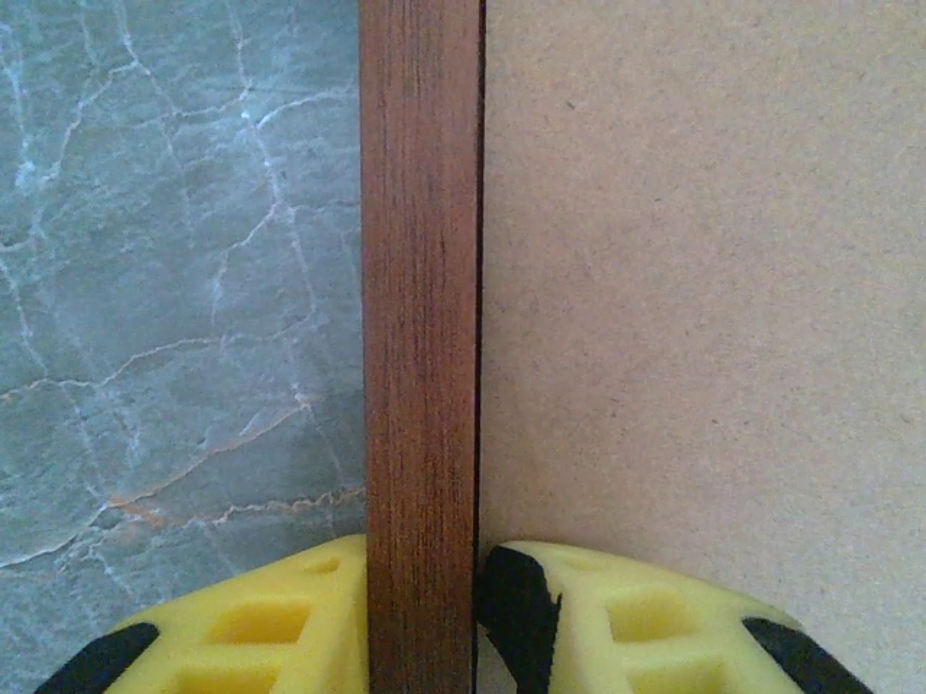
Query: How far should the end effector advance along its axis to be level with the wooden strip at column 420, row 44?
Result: 0.011 meters
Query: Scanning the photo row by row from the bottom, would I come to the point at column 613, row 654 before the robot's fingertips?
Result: yes
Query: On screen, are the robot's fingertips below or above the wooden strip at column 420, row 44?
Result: below
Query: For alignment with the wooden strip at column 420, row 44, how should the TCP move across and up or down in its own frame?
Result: left: 0.006 meters / up: 0.075 meters
